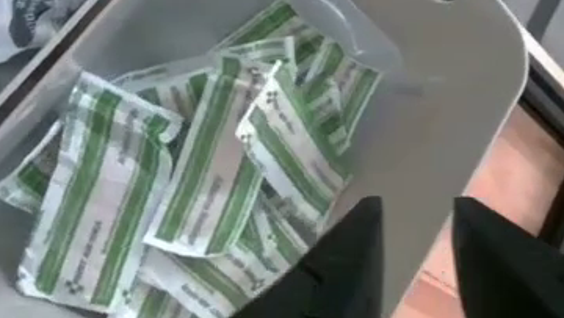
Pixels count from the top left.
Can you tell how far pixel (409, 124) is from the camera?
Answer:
about 23.7 centimeters
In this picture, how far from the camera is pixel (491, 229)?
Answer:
about 8.1 centimeters
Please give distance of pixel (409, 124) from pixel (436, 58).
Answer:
about 3.4 centimeters
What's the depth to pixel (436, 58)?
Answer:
about 22.7 centimeters
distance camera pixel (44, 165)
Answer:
about 20.2 centimeters
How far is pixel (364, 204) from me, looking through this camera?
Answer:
about 10.0 centimeters
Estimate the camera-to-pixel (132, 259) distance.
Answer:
about 20.9 centimeters
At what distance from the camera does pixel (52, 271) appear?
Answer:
about 20.4 centimeters
